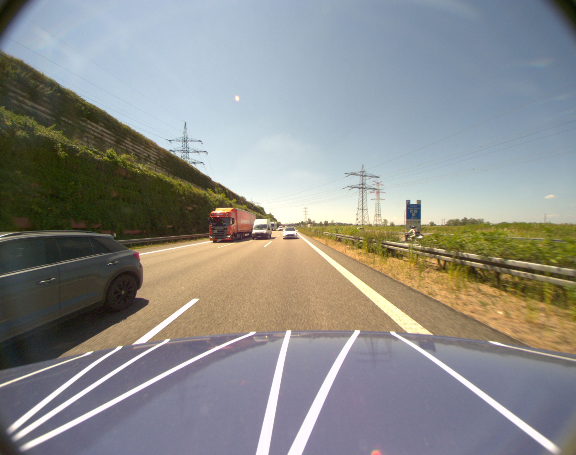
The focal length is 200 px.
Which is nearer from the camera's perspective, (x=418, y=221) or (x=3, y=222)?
(x=3, y=222)

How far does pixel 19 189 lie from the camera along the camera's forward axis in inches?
477

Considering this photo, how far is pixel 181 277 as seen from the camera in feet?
22.8

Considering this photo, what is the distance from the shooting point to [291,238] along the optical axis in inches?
978

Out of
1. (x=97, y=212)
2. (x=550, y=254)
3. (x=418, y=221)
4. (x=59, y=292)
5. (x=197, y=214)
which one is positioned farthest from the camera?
(x=418, y=221)

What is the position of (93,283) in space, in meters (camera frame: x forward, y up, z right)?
(3.29, -0.87, -3.18)

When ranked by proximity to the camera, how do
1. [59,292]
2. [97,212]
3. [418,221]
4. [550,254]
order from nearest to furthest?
1. [59,292]
2. [550,254]
3. [97,212]
4. [418,221]

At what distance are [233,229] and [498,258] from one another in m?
21.6

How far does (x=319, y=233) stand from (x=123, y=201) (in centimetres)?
2349

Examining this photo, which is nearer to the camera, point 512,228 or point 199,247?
point 199,247

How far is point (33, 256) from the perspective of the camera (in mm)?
2766

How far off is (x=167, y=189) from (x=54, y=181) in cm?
1403

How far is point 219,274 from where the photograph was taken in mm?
7245

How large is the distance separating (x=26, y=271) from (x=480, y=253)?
26.9 ft

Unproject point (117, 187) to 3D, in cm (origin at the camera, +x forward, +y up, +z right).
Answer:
(2001, 420, -1701)

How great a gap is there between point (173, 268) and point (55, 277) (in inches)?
237

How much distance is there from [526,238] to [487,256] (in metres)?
23.5

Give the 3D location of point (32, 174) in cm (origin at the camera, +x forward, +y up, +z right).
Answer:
(1339, 365, -1697)

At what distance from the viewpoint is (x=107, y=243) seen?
12.7ft

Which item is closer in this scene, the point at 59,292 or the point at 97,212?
the point at 59,292

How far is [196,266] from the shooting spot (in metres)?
9.04

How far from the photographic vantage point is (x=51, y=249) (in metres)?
2.91

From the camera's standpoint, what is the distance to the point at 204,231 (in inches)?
1464
